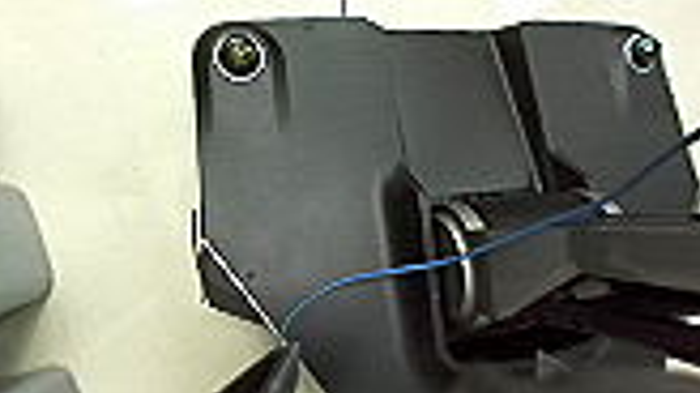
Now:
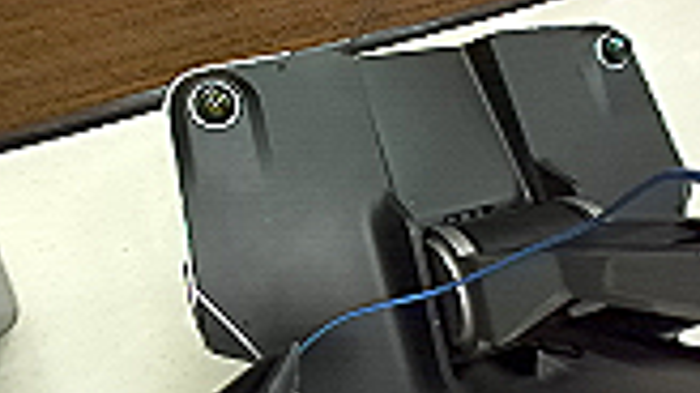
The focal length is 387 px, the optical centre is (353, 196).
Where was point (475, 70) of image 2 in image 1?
[501, 56]
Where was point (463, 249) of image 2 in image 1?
[471, 224]
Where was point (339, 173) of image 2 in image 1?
[355, 140]
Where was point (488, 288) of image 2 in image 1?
[493, 262]
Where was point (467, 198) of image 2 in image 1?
[478, 181]
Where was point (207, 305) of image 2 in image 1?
[211, 253]
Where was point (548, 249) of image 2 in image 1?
[559, 224]
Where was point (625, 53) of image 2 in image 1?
[652, 58]
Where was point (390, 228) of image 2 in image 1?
[400, 199]
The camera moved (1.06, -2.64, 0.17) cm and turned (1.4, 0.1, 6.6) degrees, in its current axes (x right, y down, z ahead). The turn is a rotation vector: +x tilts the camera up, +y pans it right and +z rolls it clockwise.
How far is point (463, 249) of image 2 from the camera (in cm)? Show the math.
Match in image 1: (471, 224)
Lens distortion: small
Without the rotation = (471, 224) rotated by (-1.4, -0.1, -6.6) degrees = (473, 220)
Disparity in y = 220 - 249 = -29 px
Pixels from centre = 220 - 196 = 24 px
Depth = (focal length * move down - pixels from centre * move ahead) / disparity = (387 * (-2.64) - 24 * 0.17) / (-29) = (-1021.68 - 4.08) / (-29) = -1025.76 / (-29) = 35.4 cm
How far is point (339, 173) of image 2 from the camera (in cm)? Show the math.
Match in image 1: (355, 140)
Lens distortion: small
Without the rotation = (355, 140) rotated by (-1.4, -0.1, -6.6) degrees = (348, 150)
Disparity in y = 150 - 173 = -23 px
Pixels from centre = 150 - 196 = -46 px
Depth = (focal length * move down - pixels from centre * move ahead) / disparity = (387 * (-2.64) - (-46) * 0.17) / (-23) = (-1021.68 - (-7.82)) / (-23) = -1013.86 / (-23) = 44.1 cm
